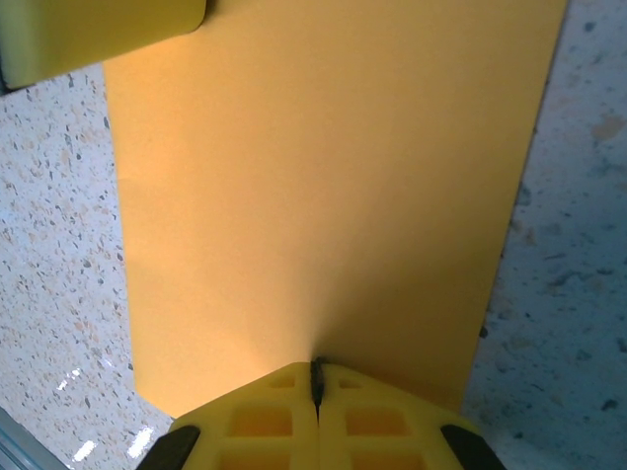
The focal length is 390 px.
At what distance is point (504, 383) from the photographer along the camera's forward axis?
2.78 inches

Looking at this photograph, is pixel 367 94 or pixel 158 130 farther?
pixel 158 130

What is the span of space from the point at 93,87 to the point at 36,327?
121 mm

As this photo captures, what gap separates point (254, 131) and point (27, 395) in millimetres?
210

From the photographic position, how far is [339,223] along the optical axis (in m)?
0.078

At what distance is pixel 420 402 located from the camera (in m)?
0.070

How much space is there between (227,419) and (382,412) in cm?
2.8

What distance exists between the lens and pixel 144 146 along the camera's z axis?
0.101m

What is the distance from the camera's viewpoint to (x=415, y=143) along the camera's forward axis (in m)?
0.067

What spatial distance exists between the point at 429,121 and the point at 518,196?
0.019 meters

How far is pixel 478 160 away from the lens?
63mm

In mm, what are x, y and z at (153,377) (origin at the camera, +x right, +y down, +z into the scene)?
(-55, 49, 131)

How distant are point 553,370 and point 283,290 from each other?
0.055 meters

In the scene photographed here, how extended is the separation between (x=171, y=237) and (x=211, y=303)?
2.1 cm

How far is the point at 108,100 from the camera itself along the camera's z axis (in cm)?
10.3

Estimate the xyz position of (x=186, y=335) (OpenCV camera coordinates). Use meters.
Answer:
(-0.038, 0.030, 0.115)

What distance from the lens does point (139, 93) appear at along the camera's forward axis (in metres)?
0.096

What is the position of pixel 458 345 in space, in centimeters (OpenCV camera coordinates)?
(2.8, 2.1, 7.3)

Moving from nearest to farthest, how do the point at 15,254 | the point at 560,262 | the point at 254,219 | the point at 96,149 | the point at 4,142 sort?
the point at 560,262 → the point at 254,219 → the point at 96,149 → the point at 4,142 → the point at 15,254

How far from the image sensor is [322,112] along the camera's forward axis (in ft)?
0.241

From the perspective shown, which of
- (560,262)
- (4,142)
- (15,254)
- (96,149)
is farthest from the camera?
(15,254)

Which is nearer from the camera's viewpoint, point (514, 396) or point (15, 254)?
point (514, 396)

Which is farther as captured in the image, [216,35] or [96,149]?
[96,149]
